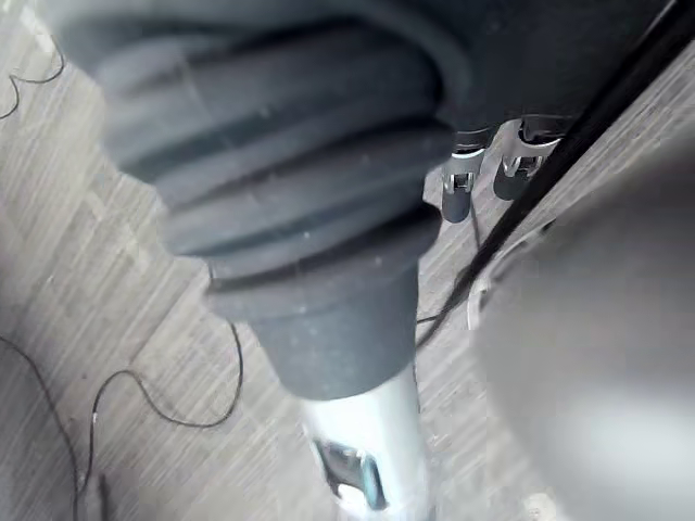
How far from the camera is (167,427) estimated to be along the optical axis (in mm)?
835

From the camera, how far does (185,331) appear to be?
0.808 metres

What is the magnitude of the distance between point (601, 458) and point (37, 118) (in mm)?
1304

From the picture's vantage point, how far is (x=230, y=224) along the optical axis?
0.047 metres

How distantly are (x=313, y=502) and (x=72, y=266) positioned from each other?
87.1 cm

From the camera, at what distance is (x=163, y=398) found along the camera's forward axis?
2.742 feet

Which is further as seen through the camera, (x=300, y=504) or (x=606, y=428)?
(x=300, y=504)

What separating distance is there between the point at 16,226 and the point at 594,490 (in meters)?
1.319

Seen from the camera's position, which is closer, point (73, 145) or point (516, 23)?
point (516, 23)

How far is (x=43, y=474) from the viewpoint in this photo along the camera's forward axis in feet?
3.166

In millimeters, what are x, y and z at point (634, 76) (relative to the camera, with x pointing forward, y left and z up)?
(83, -76, 51)

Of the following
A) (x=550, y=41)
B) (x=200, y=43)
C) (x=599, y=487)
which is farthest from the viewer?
(x=599, y=487)

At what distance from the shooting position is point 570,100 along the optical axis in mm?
87

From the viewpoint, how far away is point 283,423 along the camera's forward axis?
2.470ft

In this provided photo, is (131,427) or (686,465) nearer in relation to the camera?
(686,465)

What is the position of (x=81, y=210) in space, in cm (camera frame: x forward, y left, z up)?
(87.0, 68.5, 16.9)

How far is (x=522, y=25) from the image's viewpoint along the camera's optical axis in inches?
2.59

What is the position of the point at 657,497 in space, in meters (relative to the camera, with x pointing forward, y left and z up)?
(0.096, -0.096, -0.068)

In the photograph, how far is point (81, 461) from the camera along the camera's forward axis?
3.013 feet

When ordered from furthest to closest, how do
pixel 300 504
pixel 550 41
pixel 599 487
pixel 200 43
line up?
1. pixel 300 504
2. pixel 599 487
3. pixel 550 41
4. pixel 200 43

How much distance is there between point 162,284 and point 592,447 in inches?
34.91

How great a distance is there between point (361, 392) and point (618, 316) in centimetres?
13.1

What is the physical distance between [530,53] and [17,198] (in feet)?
4.248
